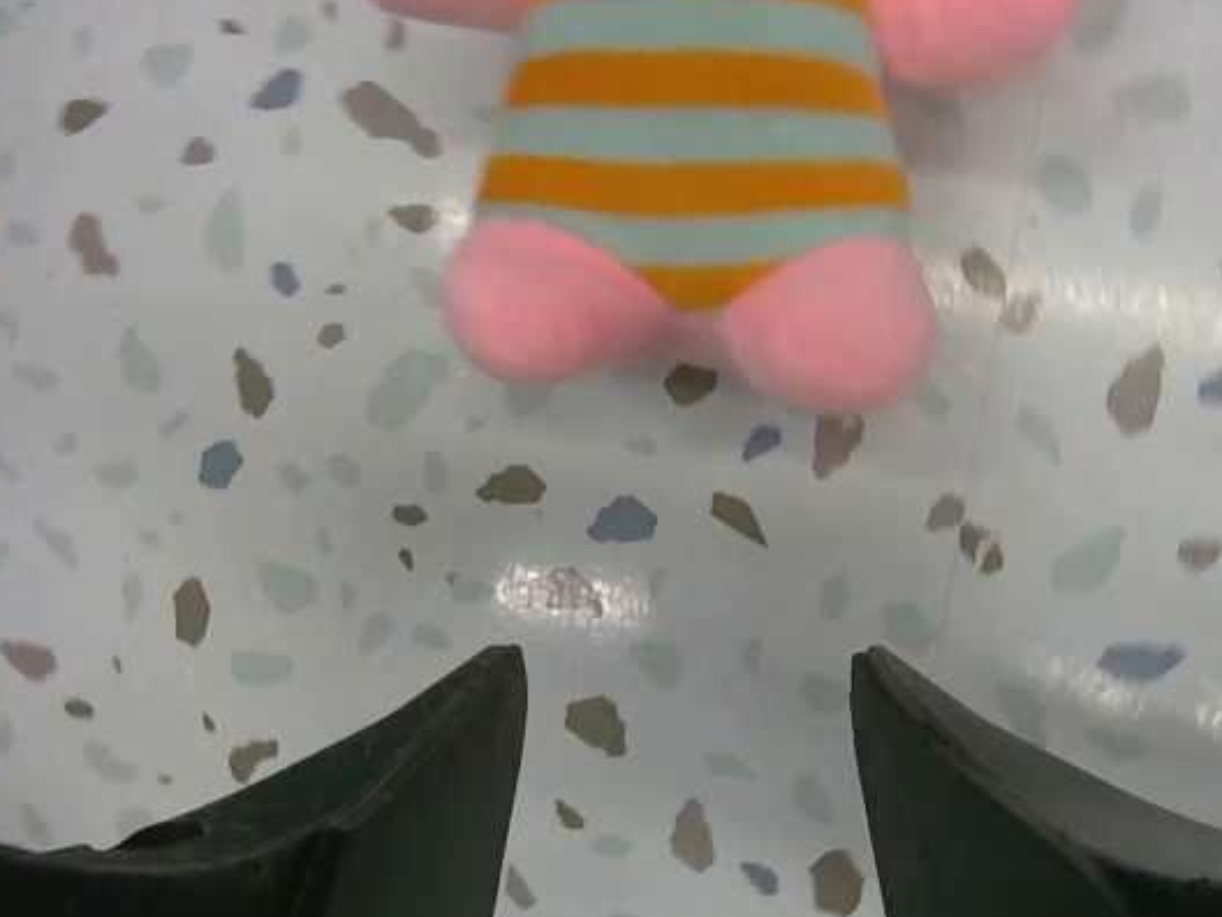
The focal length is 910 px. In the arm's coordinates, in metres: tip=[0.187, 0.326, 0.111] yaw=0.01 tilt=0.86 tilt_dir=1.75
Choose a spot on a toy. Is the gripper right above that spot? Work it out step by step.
Toy: pixel (693, 191)
Going straight down, the gripper lands at: (755, 614)
Error right in the image ≈ -0.001 m
Error up in the image ≈ 0.081 m
Image right, in the arm's axes = (cos(yaw), sin(yaw)) = (cos(0.01), sin(0.01)) = (1.000, 0.010)
Image up, in the arm's axes = (-sin(yaw), cos(yaw)) = (-0.010, 1.000)
Move = error right · image right + error up · image up = -0.001 · (1.000, 0.010) + 0.081 · (-0.010, 1.000) = (-0.002, 0.081) m
Target = tip + move = (0.187, 0.326) + (-0.002, 0.081) = (0.185, 0.407) m
Length of the move = √((-0.002)² + 0.081²) = 0.081 m
Lined up (within 0.02 m)? 0.081 ≥ 0.02, so no
